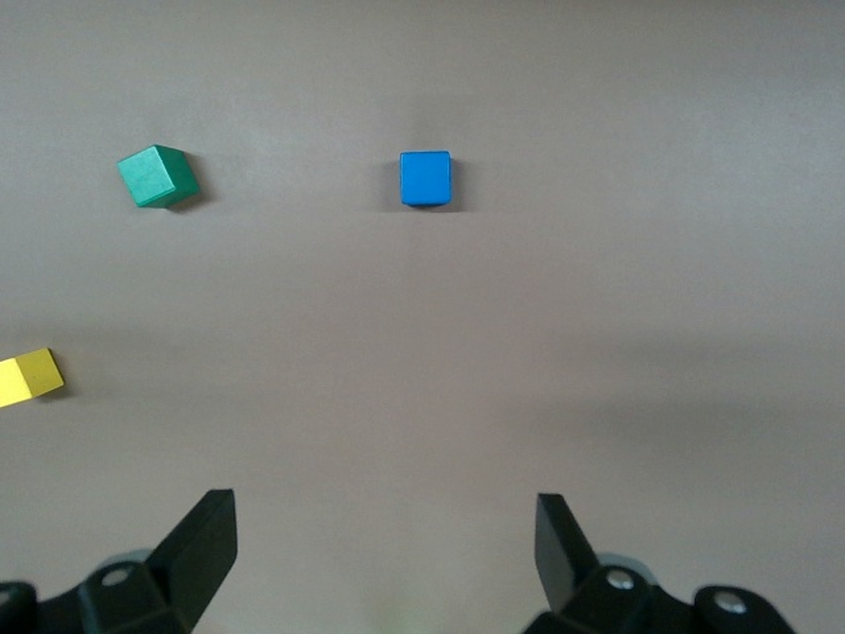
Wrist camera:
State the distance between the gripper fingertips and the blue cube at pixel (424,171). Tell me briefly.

15.3 in from the fingertips.

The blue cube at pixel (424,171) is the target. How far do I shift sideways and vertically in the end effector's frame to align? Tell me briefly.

You'd move 0.5 in right and 6.4 in up.

